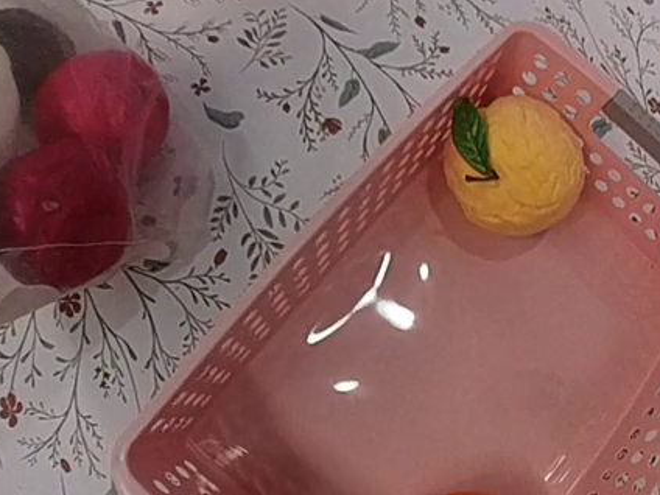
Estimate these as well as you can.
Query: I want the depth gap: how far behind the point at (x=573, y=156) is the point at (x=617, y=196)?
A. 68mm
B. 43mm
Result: B
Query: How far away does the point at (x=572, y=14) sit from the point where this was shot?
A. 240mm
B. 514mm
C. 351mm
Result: C
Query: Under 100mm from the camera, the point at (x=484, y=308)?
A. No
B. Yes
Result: A
